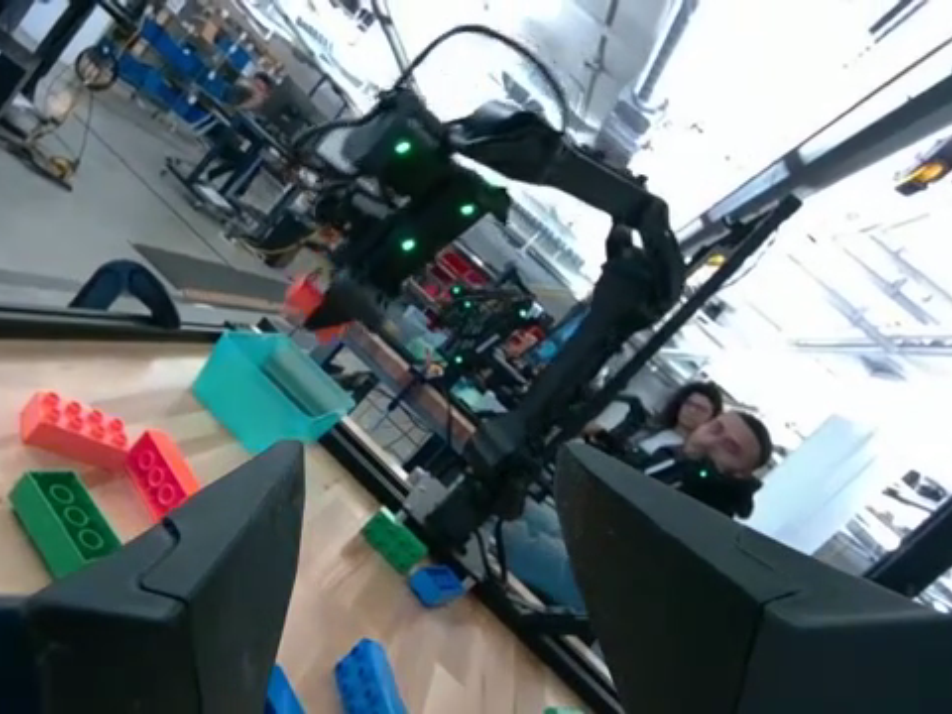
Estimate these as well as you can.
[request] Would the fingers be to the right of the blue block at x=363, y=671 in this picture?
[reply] yep
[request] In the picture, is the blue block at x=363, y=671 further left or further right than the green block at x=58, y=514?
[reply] right
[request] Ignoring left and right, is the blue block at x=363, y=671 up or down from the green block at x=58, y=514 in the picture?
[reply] down
